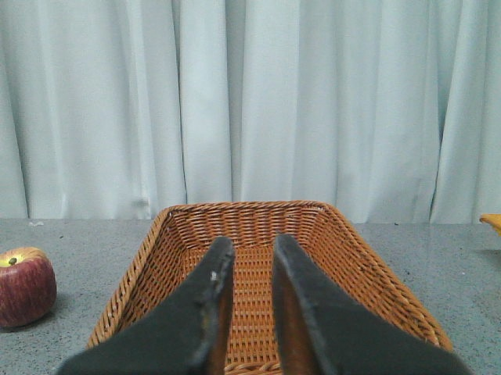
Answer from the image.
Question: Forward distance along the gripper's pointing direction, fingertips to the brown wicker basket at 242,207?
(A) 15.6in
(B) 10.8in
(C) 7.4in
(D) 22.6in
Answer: A

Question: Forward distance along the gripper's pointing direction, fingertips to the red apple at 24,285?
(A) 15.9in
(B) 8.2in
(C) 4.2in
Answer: B

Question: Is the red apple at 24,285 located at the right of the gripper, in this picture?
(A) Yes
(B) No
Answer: B

